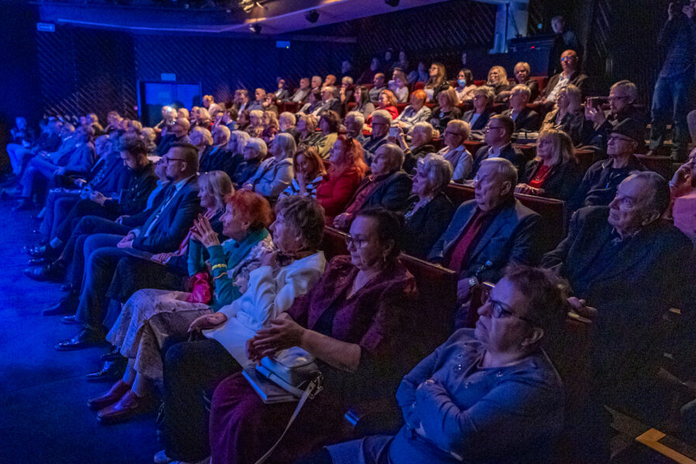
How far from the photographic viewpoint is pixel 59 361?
8.62 feet

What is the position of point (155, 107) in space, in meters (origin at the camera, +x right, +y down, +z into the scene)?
(-4.23, -2.73, 11.34)

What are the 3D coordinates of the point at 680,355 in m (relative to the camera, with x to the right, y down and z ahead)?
(1.38, 0.51, 2.10)

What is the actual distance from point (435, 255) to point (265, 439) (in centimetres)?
134

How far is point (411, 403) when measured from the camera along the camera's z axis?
1.29 m

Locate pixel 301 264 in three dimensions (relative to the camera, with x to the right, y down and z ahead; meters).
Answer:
(-0.17, 0.12, 1.90)

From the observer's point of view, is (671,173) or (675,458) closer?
(675,458)

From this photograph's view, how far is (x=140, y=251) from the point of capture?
2.85 metres

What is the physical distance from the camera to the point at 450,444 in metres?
1.14

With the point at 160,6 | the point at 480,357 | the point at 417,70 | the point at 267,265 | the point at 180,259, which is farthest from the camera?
the point at 160,6

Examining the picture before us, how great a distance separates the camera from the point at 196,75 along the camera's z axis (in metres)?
11.3

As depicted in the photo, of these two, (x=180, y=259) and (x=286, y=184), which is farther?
(x=286, y=184)

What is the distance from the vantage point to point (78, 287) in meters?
3.21

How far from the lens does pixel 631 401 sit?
1.83 m

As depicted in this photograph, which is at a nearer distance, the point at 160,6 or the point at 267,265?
the point at 267,265

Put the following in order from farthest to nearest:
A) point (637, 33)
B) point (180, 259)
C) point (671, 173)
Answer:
point (637, 33) > point (671, 173) > point (180, 259)

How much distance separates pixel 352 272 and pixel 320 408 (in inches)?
17.2

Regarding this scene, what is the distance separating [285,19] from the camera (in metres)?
9.34

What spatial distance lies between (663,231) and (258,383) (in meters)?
1.56

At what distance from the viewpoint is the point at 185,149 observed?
2.94 meters

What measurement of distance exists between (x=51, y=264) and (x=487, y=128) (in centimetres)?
335

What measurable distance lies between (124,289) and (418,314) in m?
1.64

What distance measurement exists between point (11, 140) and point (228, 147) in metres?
6.53
